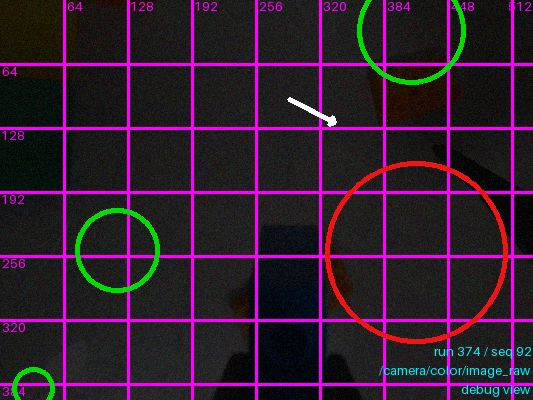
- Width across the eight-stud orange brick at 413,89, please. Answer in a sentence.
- The span of the eight-stud orange brick at 413,89 from edge to edge is 31 millimeters.
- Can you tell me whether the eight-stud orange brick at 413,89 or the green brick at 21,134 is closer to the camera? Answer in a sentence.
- Between the eight-stud orange brick at 413,89 and the green brick at 21,134, the one closer to the camera is the green brick.
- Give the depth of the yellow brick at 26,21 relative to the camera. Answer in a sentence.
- Judging by eye, the yellow brick at 26,21 is 154 millimeters from the camera.
